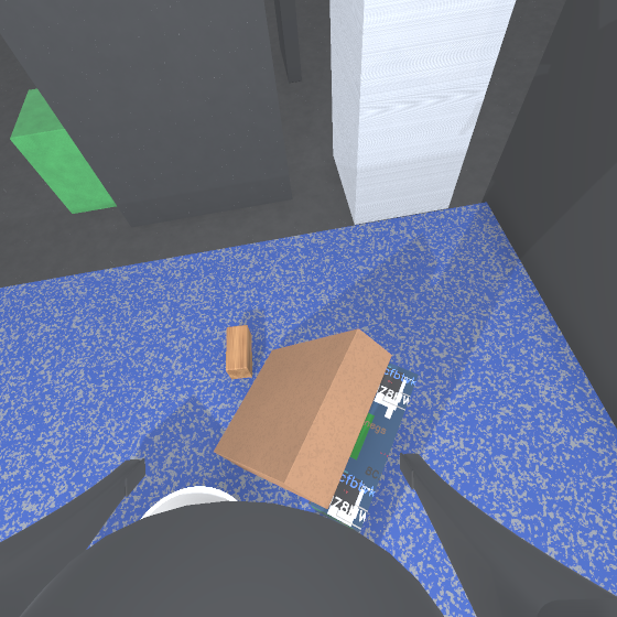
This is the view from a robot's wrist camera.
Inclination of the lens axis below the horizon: 59 degrees
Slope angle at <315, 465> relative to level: 37 degrees
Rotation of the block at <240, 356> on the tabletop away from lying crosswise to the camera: 85 degrees
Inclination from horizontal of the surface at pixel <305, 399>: 53 degrees
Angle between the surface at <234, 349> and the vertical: 90 degrees
